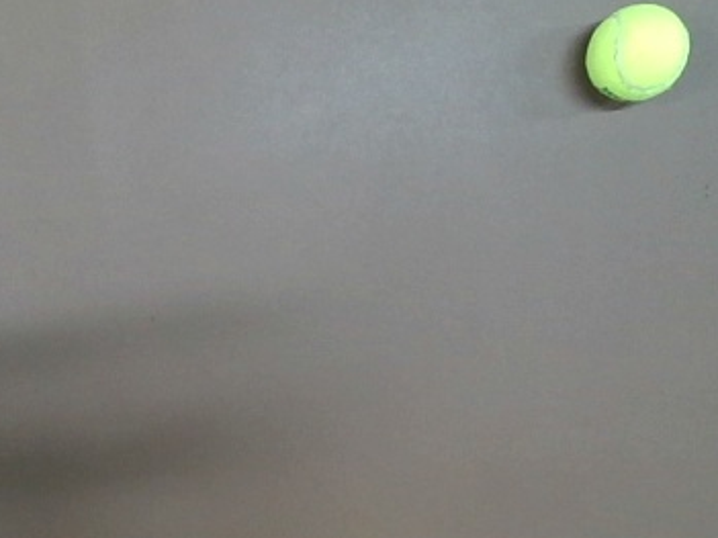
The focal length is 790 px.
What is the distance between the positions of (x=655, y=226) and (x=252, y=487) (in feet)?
1.263

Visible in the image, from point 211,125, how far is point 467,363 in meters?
0.278

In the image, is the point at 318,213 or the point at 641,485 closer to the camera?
the point at 318,213

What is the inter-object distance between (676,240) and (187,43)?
1.342ft

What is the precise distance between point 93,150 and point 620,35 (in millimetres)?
391

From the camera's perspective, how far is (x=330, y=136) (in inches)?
24.57

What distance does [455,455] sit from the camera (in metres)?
0.665

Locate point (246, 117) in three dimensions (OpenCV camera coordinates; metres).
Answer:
(-0.088, -0.116, 0.616)

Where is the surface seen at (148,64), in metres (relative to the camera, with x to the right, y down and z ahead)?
(-0.161, -0.156, 0.603)

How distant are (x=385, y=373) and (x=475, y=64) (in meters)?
0.248

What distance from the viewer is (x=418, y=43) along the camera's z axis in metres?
0.623

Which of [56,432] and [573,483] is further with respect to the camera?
[573,483]

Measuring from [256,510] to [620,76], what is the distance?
43.5 cm

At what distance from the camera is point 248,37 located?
1.998ft

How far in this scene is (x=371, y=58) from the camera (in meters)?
0.620

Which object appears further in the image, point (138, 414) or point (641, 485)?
point (641, 485)

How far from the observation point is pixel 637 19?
58.8 centimetres

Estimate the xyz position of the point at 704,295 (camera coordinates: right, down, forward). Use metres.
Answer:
(0.272, 0.023, 0.668)

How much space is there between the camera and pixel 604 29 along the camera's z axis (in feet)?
1.972

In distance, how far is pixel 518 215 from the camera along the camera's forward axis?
0.646 meters

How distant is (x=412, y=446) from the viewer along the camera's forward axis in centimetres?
66.0
